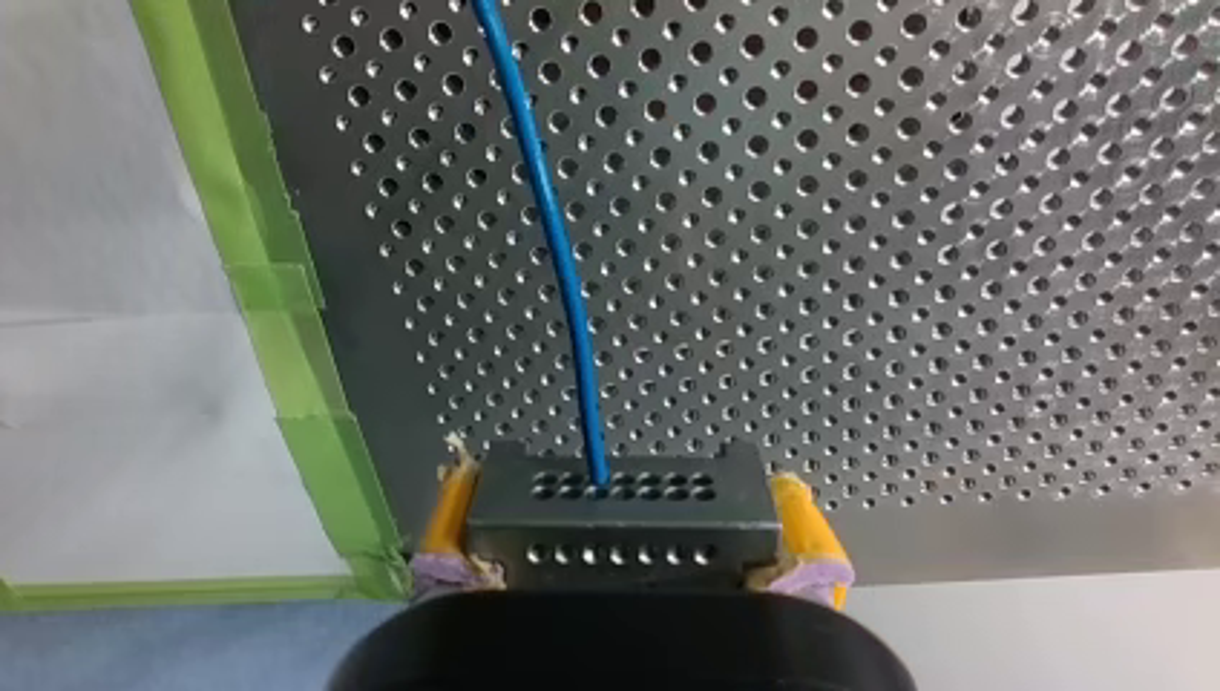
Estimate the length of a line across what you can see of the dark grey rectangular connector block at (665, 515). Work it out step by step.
True size ≈ 4.4 cm
Opposite edges: (470, 515), (775, 515)
Size in the image = 775 - 470 = 305 px
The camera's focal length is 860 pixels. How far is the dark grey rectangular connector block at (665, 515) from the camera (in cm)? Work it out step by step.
Distance = focal length · true size / size in the image = 860 · 4.4 / 305 = 12.4 cm
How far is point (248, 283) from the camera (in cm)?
41.5
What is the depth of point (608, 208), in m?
0.38
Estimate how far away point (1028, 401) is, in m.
0.43
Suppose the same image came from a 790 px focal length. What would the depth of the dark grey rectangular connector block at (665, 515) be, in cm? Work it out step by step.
Distance = focal length · true size / size in the image = 790 · 4.4 / 305 = 11.4 cm
